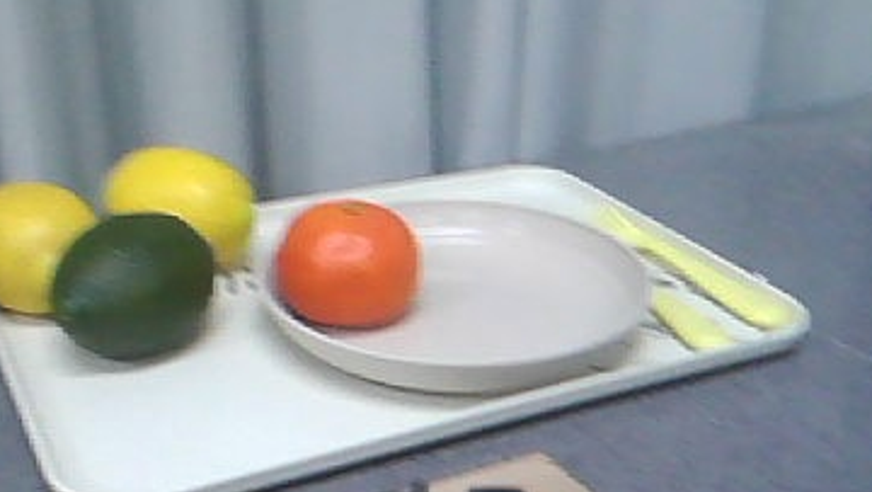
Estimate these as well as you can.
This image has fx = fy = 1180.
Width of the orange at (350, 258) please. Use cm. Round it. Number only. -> 7
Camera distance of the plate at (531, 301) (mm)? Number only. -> 630
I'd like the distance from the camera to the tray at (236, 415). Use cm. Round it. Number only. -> 52
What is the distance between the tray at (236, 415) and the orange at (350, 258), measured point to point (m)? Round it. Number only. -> 0.09
